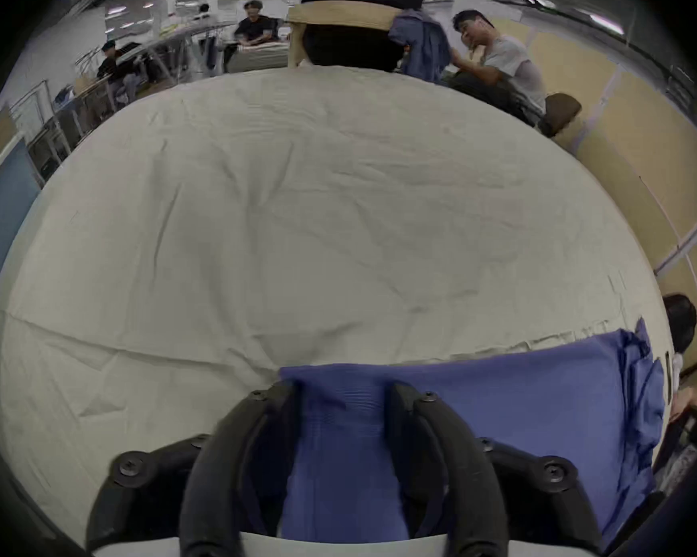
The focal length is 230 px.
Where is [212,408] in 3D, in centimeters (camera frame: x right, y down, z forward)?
(-6.1, 5.8, 7.9)

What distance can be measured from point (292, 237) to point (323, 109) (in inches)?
8.46

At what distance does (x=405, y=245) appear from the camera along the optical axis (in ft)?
0.449

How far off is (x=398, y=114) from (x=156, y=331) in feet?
1.142

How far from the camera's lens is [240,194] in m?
0.141

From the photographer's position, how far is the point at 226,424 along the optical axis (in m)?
0.061

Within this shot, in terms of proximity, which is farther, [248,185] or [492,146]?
[492,146]

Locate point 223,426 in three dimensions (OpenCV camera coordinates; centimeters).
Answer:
(-4.3, 5.1, 6.0)

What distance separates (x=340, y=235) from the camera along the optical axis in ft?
0.438

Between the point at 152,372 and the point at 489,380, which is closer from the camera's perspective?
the point at 152,372

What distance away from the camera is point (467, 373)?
0.105 metres

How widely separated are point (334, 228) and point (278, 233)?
0.034 metres

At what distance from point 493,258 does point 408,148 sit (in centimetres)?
13.9

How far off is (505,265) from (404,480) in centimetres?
15.2

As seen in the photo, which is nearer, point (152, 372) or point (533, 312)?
point (152, 372)

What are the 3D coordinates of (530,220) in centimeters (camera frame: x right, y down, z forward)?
(18.9, -6.1, 18.4)

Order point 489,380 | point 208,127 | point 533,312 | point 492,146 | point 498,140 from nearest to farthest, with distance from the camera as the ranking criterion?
point 489,380
point 533,312
point 208,127
point 492,146
point 498,140

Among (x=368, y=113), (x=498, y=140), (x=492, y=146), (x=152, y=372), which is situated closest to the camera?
(x=152, y=372)

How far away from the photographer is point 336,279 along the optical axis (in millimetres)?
119

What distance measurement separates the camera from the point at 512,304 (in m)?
0.128

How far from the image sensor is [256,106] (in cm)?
22.9

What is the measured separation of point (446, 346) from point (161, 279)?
0.164m

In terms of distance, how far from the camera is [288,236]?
0.128m
